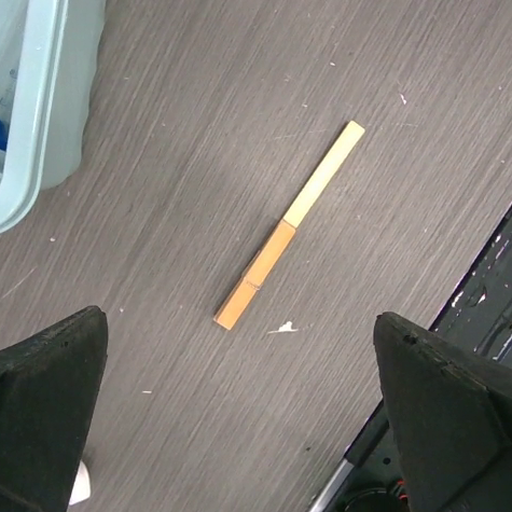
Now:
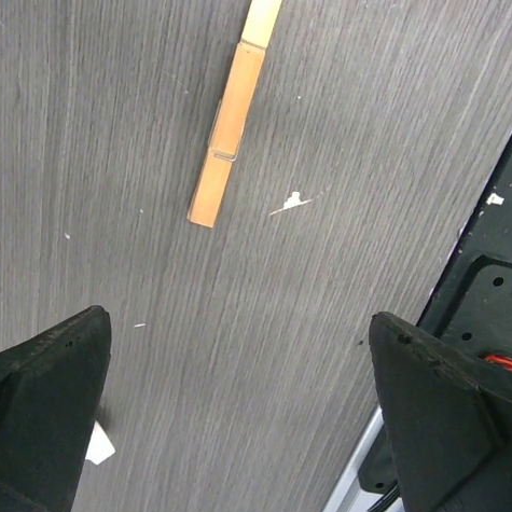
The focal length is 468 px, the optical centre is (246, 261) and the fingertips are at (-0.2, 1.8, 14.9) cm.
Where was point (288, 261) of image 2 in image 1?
[271, 369]
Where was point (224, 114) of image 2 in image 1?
[260, 259]
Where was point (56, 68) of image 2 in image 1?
[161, 202]
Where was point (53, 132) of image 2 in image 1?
[142, 238]
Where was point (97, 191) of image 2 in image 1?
[156, 284]
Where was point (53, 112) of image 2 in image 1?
[148, 226]
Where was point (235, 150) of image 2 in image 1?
[261, 283]
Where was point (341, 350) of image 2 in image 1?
[292, 452]
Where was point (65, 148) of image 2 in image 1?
[145, 250]
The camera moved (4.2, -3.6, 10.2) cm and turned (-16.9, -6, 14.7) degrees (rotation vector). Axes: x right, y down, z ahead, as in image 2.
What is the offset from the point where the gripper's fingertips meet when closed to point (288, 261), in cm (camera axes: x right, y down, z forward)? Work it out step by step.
Same point in image 1: (271, 369)
Lens distortion: small
Without the rotation = (271, 369) rotated by (16.9, 6, -14.7) degrees = (328, 215)
Parallax in y = 215 − 261 = -46 px
Pixels from centre = 215 − 261 = -46 px
Depth = (focal length × move down − pixels from centre × move ahead) ÷ parallax = (468 × (-3.6) − (-46) × 10.2) ÷ (-46) = (-1684.8 − (-469.2)) ÷ (-46) = -1215.6 ÷ (-46) = 26.4 cm
Right of the camera = (x − centre x) × depth ÷ focal length = (288 − 246) × 26.4 ÷ 468 = 2.4 cm
Down from the camera = (y − centre y) × depth ÷ focal length = (261 − 261) × 26.4 ÷ 468 = 0.0 cm
Offset = (right, down, depth) − fingertips = (2.4, 0.0, 26.4) − (-0.2, 1.8, 14.9) = (2.6, -1.8, 11.5) cm
Between the fingers? no
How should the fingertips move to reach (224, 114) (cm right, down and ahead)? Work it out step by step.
Same point in image 1: (260, 259)
Lens distortion: small
Without the rotation = (260, 259) rotated by (16.9, 6, -14.7) degrees = (292, 107)
Parallax in x = 292 − 224 = 68 px
Pixels from centre = 292 − 246 = 46 px
Depth = (focal length × move right − pixels from centre × move ahead) ÷ parallax = (468 × 4.2 − 46 × 10.2) ÷ 68 = (1965.6 − 469.2) ÷ 68 = 1496.4 ÷ 68 = 22.0 cm
Right of the camera = (x − centre x) × depth ÷ focal length = (224 − 246) × 22.0 ÷ 468 = -1.0 cm
Down from the camera = (y − centre y) × depth ÷ focal length = (114 − 261) × 22.0 ÷ 468 = -6.9 cm
Offset = (right, down, depth) − fingertips = (-1.0, -6.9, 22.0) − (-0.2, 1.8, 14.9) = (-0.8, -8.7, 7.1) cm
Between the fingers? no
